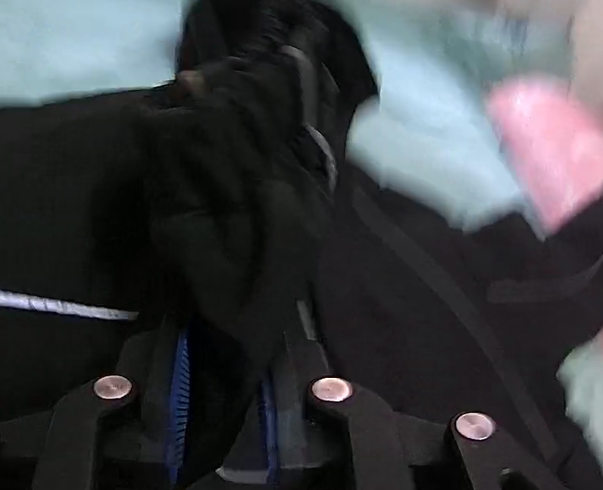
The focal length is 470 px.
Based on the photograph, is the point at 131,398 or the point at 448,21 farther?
the point at 448,21

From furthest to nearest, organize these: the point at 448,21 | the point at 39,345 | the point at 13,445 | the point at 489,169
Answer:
the point at 448,21 > the point at 489,169 > the point at 39,345 > the point at 13,445

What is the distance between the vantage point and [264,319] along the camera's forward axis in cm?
8.6

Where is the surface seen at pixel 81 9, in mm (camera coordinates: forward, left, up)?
(463, 258, 276)

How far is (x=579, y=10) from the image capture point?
2.967ft

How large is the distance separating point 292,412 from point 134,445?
0.084 ft

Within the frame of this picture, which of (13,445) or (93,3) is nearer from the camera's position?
(13,445)

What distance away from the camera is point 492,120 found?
89.5cm

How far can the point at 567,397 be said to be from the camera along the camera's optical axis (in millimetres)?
489

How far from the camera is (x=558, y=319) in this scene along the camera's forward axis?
0.553 meters

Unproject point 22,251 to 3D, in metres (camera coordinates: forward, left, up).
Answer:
(0.136, 0.091, -0.005)

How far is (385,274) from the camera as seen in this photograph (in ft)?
1.434

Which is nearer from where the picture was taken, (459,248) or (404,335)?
(404,335)

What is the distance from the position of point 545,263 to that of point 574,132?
410 mm

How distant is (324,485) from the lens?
69 mm

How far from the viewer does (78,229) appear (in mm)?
148

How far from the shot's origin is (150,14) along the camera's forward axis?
1.742ft

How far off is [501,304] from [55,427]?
0.522 meters

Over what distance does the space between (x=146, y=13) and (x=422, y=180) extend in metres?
0.424

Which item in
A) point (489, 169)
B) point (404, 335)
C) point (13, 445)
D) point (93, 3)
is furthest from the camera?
point (489, 169)

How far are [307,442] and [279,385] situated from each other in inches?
0.49

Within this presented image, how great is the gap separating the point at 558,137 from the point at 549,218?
0.174m

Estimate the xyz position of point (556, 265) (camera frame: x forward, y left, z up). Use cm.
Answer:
(66.5, -40.2, -4.6)
